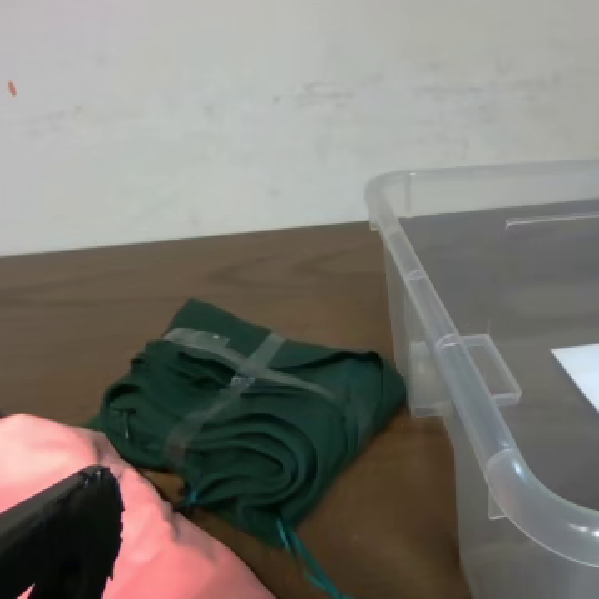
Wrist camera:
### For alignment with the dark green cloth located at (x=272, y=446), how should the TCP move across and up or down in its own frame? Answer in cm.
Left by 4.5 cm / down by 10.5 cm

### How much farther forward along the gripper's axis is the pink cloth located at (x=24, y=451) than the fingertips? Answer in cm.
12.0 cm

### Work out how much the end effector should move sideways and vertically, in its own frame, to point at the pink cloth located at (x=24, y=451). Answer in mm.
Left by 158 mm / down by 99 mm

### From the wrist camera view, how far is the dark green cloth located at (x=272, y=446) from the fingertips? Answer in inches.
6.8 in

